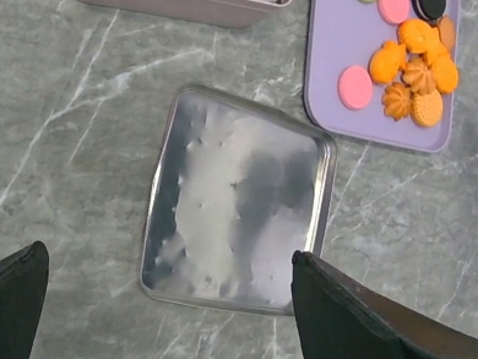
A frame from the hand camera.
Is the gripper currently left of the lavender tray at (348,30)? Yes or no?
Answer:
Yes
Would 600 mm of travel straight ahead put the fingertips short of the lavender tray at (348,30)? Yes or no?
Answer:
No
